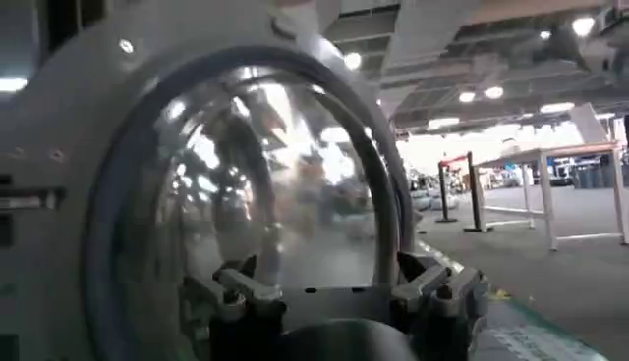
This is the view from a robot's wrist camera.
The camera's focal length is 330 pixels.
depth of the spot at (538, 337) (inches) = 46
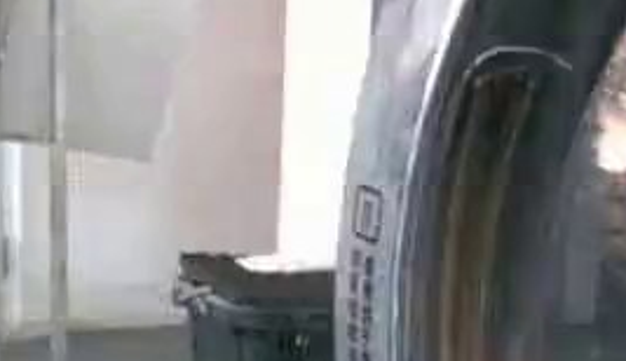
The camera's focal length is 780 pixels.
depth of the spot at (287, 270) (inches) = 59
